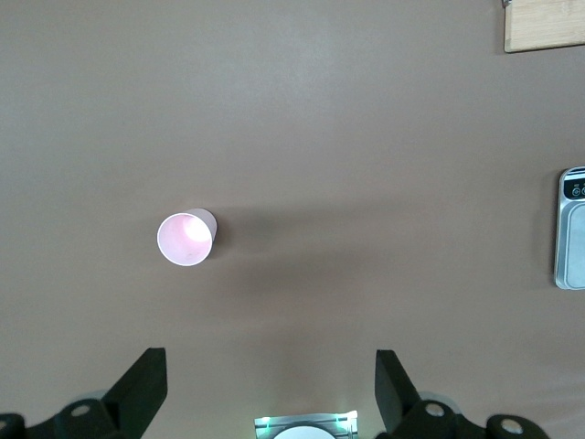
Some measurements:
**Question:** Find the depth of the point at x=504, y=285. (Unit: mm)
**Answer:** The camera is 601 millimetres from the point at x=504, y=285.

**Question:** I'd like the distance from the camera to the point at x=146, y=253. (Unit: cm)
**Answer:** It's 58.0 centimetres away.

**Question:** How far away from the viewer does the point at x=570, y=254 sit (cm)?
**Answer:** Its depth is about 55.5 centimetres.

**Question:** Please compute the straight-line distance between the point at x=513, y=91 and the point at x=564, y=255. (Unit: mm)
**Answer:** They're about 272 millimetres apart.

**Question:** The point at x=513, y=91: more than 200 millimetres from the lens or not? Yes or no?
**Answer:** yes

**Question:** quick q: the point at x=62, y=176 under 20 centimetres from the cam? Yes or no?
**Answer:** no

